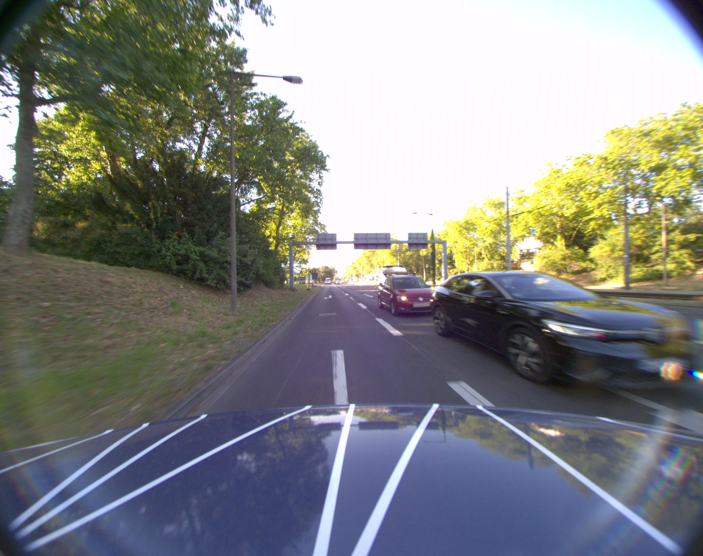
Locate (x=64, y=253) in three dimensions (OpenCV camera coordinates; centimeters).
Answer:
(-1236, -119, 1059)

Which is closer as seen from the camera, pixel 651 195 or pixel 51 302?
pixel 51 302

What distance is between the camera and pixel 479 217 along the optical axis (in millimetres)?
58885

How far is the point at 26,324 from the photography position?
4.67 meters

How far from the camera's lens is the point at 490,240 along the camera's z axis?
5222 centimetres

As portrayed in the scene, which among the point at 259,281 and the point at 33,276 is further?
the point at 259,281

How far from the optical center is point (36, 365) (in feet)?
12.8

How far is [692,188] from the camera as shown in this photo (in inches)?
1068

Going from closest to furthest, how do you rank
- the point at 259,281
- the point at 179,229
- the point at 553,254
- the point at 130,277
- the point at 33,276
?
the point at 33,276
the point at 130,277
the point at 179,229
the point at 259,281
the point at 553,254

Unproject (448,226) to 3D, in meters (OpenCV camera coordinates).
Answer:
(24.64, -13.83, 63.55)

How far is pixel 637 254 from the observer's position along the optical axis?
32.4 m

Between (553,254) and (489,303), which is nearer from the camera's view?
(489,303)

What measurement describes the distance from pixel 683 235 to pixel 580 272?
1119cm

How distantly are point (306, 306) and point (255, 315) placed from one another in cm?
544

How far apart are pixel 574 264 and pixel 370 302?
42.0 metres

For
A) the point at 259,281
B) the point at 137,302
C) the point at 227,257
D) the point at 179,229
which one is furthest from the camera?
the point at 259,281

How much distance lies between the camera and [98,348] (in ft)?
16.0

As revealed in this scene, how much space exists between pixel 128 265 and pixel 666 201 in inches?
2209

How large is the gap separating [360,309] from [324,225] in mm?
34099

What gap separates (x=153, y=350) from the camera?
538 cm

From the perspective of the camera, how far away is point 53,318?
16.9 ft

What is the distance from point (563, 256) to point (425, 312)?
46908 mm

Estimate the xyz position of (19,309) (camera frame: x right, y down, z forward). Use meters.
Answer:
(-6.72, 0.57, 4.97)
